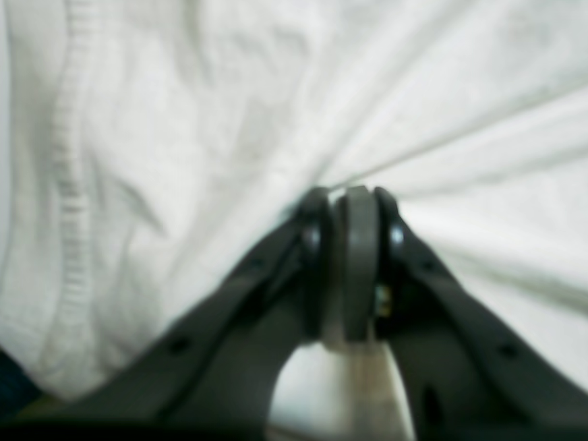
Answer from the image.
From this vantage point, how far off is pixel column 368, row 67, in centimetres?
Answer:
11.4 cm
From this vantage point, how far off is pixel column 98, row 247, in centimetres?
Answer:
12.9 cm
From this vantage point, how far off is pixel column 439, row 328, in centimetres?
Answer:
7.0 cm
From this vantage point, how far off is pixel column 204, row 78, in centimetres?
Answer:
12.2 cm
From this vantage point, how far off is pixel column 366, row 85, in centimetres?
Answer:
11.5 cm
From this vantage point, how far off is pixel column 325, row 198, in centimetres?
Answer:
11.6 cm
